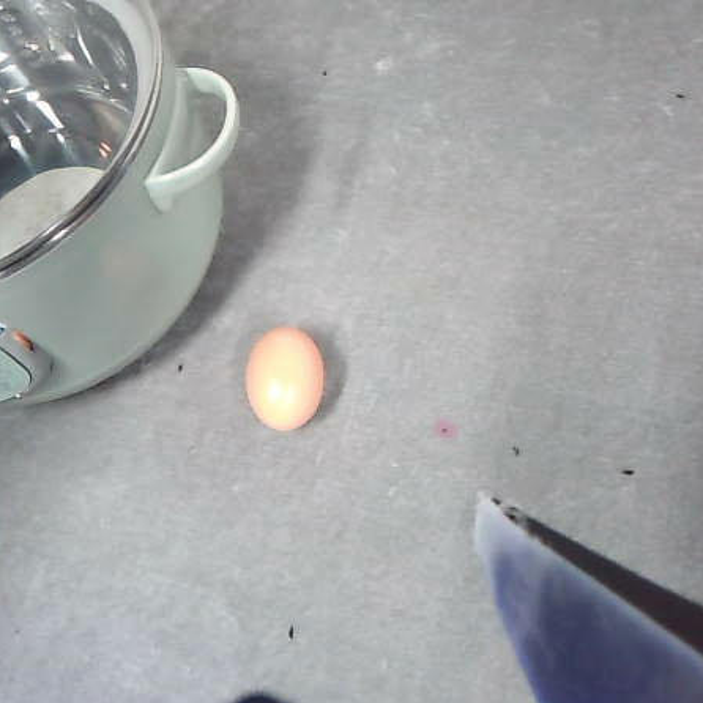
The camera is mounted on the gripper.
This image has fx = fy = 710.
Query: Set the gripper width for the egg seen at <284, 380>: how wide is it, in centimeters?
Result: roughly 4.3cm
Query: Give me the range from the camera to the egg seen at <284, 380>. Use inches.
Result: roughly 14.6in
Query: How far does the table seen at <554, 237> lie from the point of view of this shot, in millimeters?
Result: roughly 409mm
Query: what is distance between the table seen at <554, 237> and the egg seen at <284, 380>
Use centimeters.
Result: roughly 18.1cm
